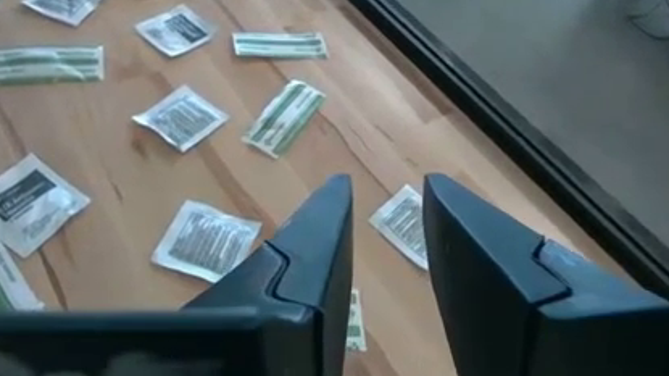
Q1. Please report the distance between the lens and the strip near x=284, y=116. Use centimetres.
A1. It's 44.2 cm away.

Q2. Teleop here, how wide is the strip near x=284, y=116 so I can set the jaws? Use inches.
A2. I'd say 1.4 in.

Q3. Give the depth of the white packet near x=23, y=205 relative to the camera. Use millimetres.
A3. 332 mm, roughly.

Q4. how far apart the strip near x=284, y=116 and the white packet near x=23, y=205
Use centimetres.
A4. It's about 19.6 cm.

